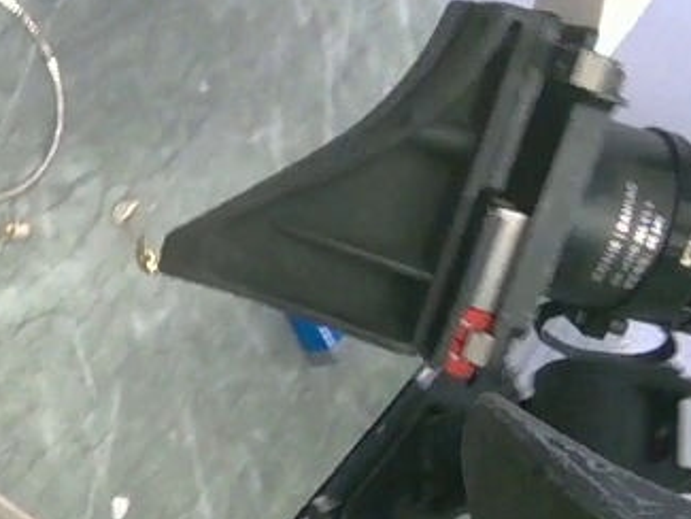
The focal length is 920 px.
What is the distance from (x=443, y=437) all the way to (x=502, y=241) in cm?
30.2

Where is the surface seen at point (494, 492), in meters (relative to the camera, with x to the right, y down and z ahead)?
(0.021, 0.033, 0.132)

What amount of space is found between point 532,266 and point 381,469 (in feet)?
0.937

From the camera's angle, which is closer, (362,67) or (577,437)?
(577,437)

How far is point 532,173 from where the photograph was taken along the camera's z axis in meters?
0.252

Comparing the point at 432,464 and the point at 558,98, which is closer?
the point at 558,98

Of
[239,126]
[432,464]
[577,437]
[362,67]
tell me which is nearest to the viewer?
[577,437]

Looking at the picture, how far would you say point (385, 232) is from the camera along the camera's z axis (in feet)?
0.871

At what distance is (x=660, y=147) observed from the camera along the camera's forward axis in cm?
27.4

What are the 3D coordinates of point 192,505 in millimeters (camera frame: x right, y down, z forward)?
(-72, 115, 421)

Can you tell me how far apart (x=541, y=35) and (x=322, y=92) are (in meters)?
0.315

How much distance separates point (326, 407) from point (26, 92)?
0.230 meters

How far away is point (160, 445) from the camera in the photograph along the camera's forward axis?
412 mm

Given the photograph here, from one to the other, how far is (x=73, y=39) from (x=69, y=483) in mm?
202

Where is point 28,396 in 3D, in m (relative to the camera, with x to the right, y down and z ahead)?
(-0.131, 0.057, 0.365)

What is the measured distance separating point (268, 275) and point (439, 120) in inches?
2.57

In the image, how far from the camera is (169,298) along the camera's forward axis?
432 millimetres

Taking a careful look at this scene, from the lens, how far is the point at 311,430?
0.490m

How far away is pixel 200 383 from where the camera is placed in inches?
17.22

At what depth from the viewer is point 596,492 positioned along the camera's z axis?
101 mm

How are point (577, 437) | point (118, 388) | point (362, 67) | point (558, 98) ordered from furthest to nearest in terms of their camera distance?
point (362, 67) > point (577, 437) > point (118, 388) > point (558, 98)

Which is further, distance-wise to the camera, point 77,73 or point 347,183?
point 77,73

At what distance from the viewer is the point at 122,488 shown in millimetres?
392
